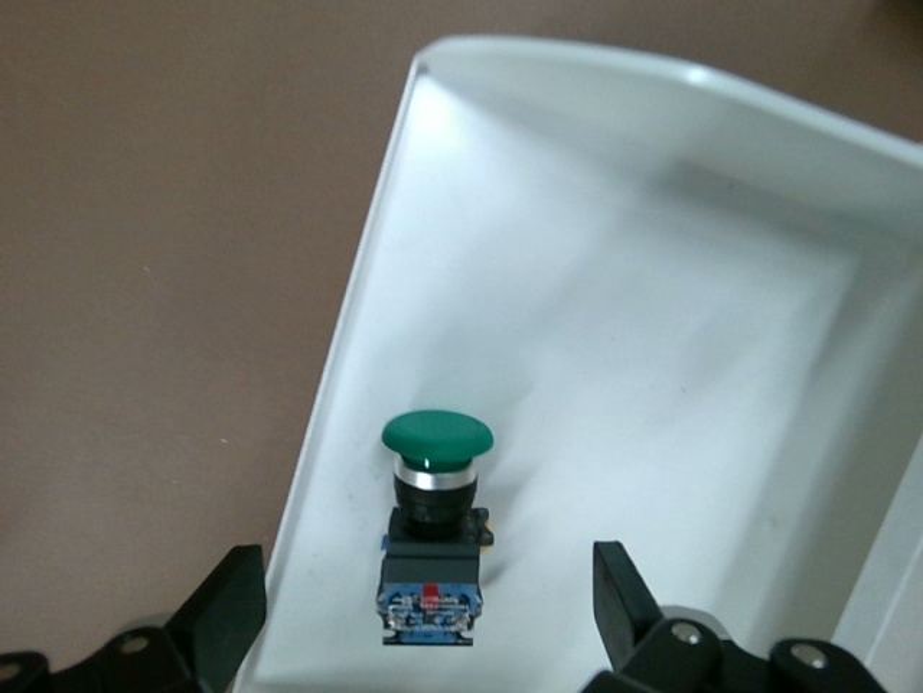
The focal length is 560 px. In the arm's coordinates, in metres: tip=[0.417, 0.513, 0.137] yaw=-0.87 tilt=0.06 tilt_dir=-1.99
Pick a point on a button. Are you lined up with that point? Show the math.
Button: pixel (434, 497)
Where the gripper would land: (430, 514)
Offset right in the picture ≈ 0.002 m
Offset up in the picture ≈ 0.007 m
Picture right, in the arm's axes = (cos(yaw), sin(yaw)) = (cos(-0.87), sin(-0.87)) = (0.645, -0.764)
Picture up, in the arm's axes = (-sin(yaw), cos(yaw)) = (0.764, 0.645)
Move = offset right * picture right + offset up * picture up = 0.002 * (0.645, -0.764) + 0.007 * (0.764, 0.645) = (0.007, 0.003) m
New position = tip + move = (0.417, 0.513) + (0.007, 0.003) = (0.424, 0.516) m
Length of the move = sqrt(0.007^2 + 0.003^2) = 0.008 m
Lined up (within 0.02 m)? 0.008 < 0.02, so yes
